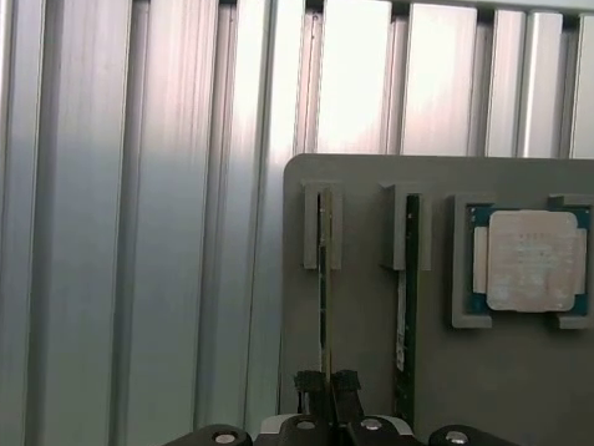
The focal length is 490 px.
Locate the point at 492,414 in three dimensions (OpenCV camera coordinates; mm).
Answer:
(89, 87, 219)

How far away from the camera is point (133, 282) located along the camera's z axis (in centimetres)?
22.7

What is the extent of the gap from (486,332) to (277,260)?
100 mm

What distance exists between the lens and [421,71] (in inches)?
9.03

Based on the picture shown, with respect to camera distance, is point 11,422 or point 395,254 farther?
point 11,422

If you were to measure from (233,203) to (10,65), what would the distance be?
4.80 inches

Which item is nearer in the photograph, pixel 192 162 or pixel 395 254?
pixel 395 254

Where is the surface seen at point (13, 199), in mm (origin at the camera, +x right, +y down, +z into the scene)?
(-132, -11, 226)

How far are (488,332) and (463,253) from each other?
0.040 metres

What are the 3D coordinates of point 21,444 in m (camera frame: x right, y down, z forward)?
(-0.129, 0.104, 0.224)

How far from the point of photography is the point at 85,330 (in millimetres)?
226

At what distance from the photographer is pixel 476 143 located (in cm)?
23.0

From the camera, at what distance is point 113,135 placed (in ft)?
0.746

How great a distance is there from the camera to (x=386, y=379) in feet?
0.715

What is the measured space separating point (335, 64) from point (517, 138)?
0.301ft

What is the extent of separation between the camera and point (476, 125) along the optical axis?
230 millimetres

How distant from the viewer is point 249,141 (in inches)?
8.98

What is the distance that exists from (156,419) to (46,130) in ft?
0.474

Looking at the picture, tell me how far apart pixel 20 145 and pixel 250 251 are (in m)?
0.118

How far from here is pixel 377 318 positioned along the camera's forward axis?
0.717 feet

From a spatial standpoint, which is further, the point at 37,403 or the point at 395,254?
the point at 37,403
